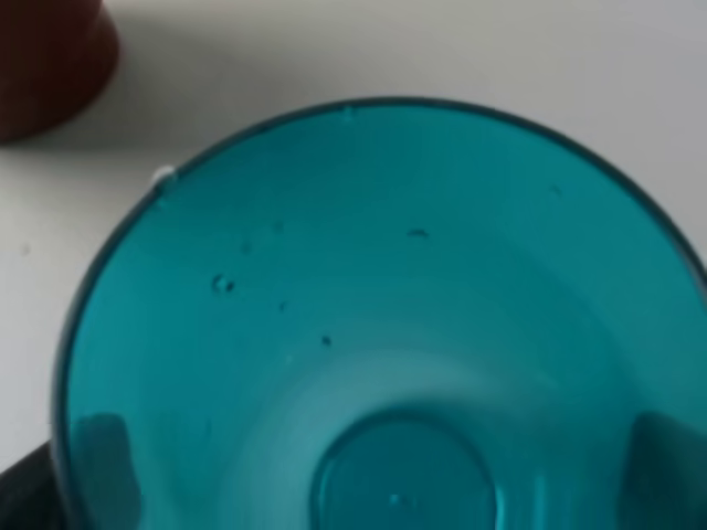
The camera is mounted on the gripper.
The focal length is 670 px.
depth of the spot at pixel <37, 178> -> 20.8 cm.
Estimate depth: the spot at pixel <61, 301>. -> 18.8 cm.
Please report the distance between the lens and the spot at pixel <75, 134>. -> 21.4 cm.
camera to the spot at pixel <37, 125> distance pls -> 20.8 cm.
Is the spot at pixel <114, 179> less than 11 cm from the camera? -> No.
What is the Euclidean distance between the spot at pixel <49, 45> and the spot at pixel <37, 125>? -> 3.1 cm.
